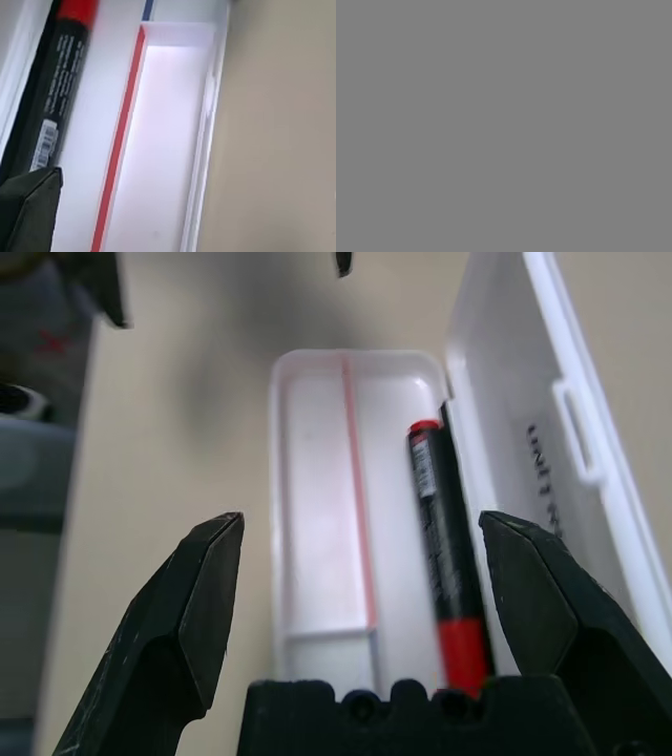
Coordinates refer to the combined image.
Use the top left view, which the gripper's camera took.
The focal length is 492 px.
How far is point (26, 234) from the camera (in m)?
0.10
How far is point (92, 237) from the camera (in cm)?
20.0
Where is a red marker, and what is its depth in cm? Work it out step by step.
Location: (60, 60)
Edge pixels: (43, 67), (78, 77)
Span in pixels = √((78 − 43)² + (77 − 67)²) = 36 px
Actual span ≈ 1.6 cm
Distance from the camera = focal length × actual span ÷ span in pixels = 492 × 1.6 ÷ 36 = 21.9 cm
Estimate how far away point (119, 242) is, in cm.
19.8
